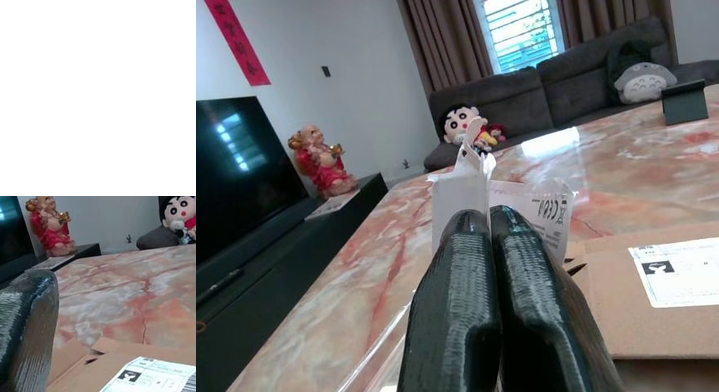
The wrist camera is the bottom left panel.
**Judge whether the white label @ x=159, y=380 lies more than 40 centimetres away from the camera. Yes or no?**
No

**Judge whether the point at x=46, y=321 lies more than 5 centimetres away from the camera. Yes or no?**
Yes

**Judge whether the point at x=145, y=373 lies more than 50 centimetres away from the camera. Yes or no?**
No

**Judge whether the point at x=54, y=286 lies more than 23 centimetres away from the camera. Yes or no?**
No

